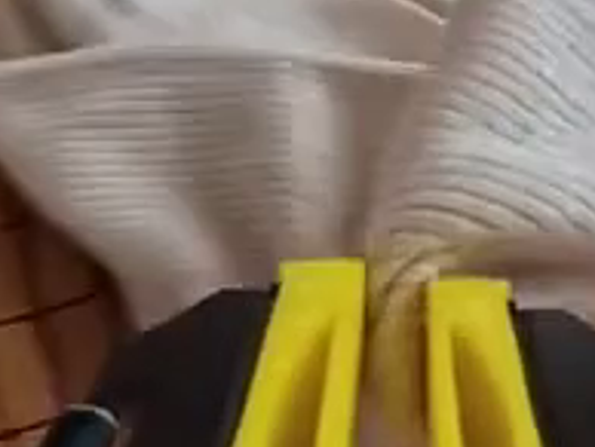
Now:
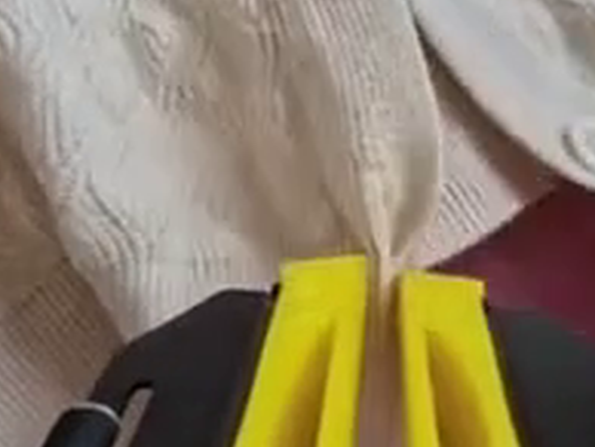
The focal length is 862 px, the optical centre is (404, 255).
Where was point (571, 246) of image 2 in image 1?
out of view
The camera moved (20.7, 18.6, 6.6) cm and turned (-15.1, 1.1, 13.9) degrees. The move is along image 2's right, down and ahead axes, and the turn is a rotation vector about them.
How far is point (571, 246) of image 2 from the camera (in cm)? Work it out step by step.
Same point in image 1: out of view, so can't triangulate
Estimated depth ≈ 29.8 cm
